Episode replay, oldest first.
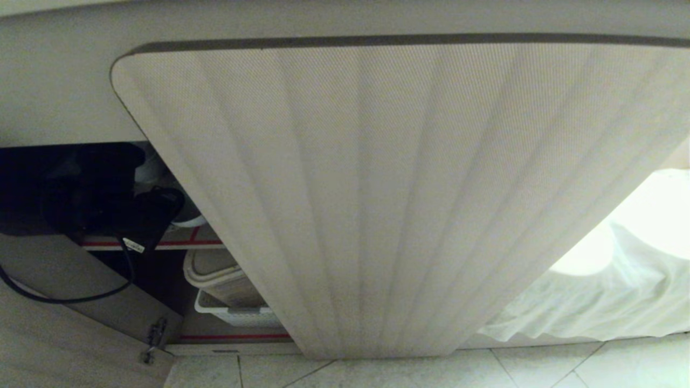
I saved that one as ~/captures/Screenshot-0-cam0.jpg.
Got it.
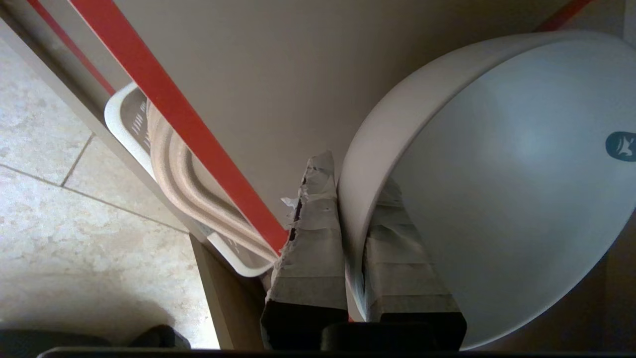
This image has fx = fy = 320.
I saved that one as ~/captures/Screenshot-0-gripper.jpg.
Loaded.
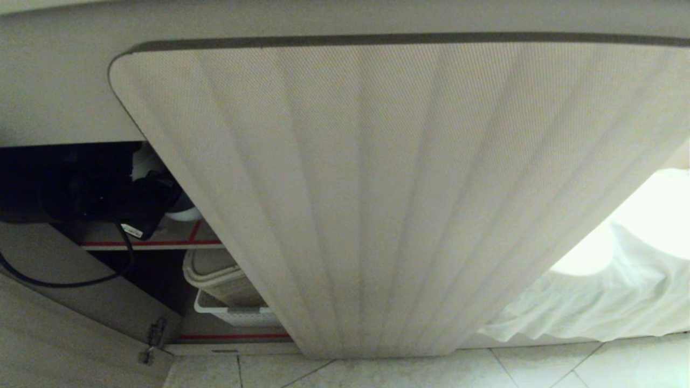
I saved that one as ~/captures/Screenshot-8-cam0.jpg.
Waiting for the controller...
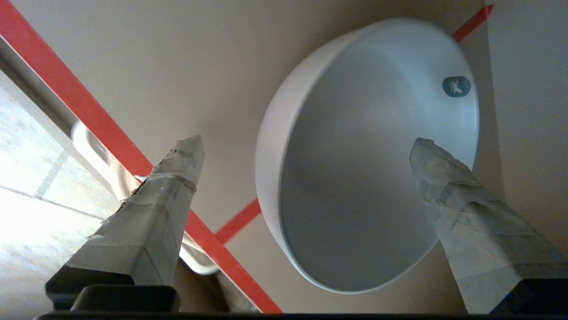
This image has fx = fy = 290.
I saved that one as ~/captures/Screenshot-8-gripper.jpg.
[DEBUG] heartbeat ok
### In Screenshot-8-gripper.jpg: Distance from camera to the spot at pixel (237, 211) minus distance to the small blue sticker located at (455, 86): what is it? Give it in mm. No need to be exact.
Approximately 27 millimeters.

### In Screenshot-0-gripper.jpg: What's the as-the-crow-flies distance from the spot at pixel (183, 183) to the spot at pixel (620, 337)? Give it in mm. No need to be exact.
Approximately 455 millimeters.

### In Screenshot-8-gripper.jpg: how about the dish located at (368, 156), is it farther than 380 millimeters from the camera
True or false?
False.

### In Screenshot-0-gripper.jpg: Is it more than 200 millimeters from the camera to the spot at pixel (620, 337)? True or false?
True.

